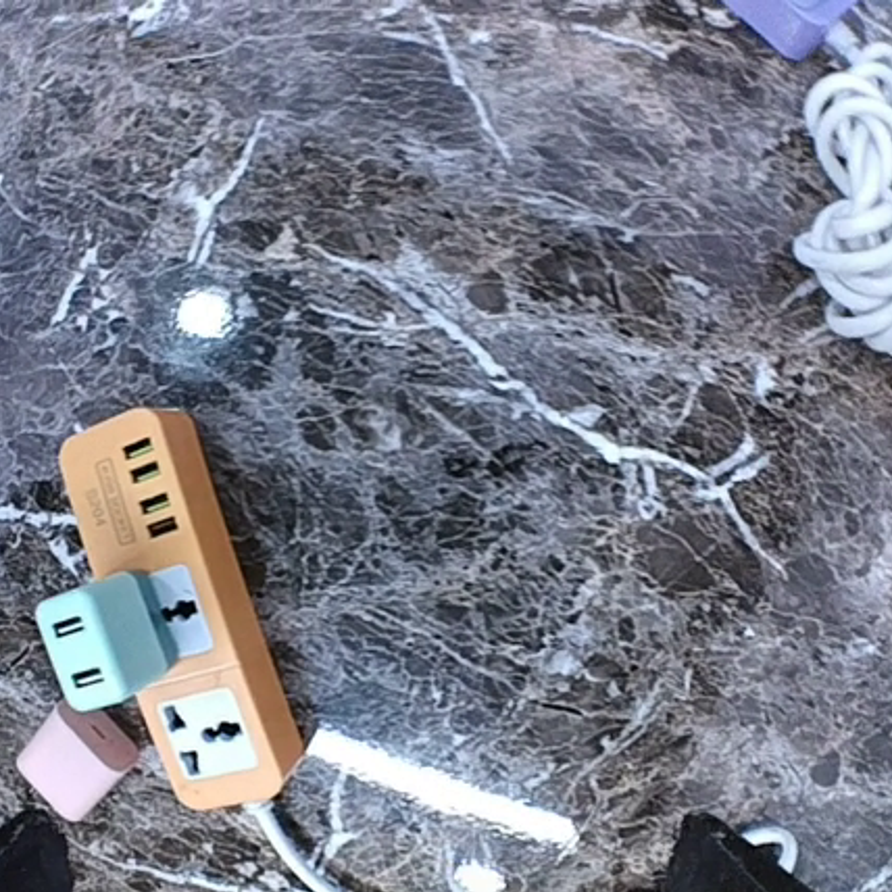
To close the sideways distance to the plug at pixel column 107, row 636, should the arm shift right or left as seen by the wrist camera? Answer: Left
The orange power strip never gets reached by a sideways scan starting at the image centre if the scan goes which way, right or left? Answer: Right
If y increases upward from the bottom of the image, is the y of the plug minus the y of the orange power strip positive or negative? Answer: Negative
